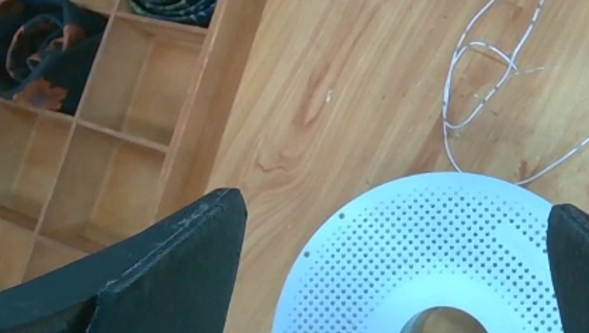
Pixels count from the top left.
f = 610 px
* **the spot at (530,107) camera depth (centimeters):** 37.8
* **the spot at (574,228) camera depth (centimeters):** 11.8
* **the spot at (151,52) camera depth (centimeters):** 50.3
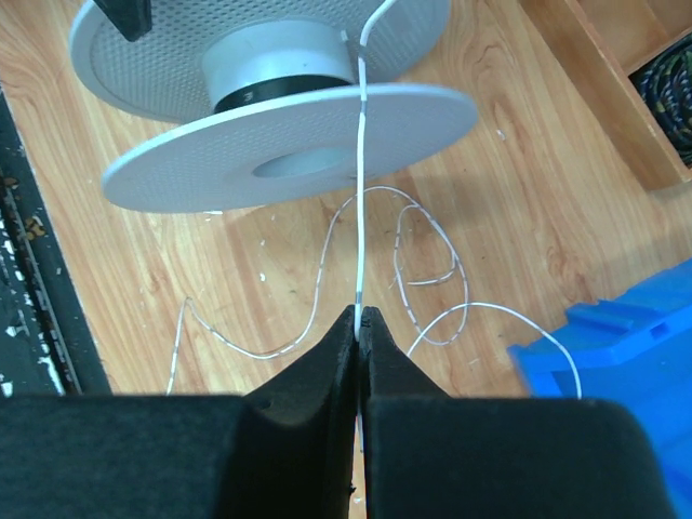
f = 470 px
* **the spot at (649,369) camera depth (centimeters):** 35.5
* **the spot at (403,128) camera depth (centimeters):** 20.4
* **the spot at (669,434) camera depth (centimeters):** 35.4
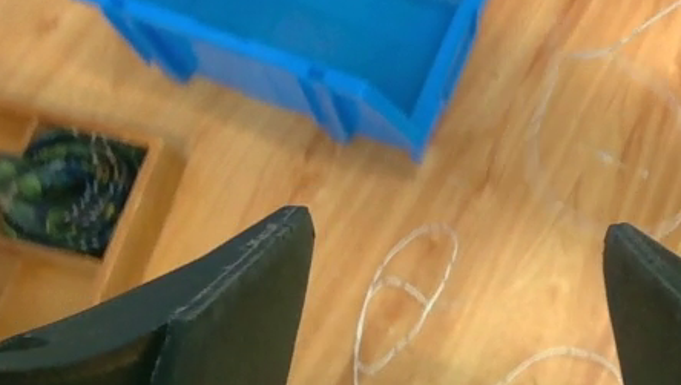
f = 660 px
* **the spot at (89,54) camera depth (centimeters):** 55.3
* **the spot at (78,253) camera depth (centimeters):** 46.0
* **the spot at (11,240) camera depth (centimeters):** 46.6
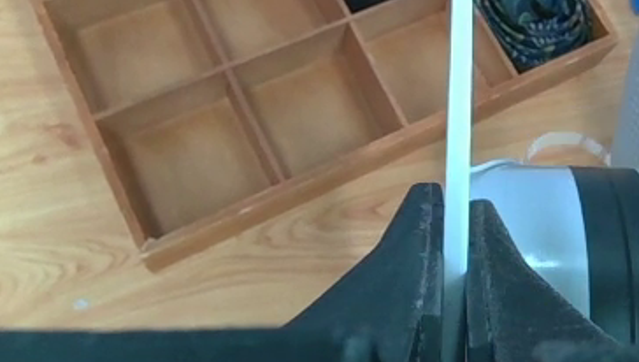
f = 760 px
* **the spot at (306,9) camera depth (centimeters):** 54.4
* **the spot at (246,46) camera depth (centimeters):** 53.4
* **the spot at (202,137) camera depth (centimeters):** 51.4
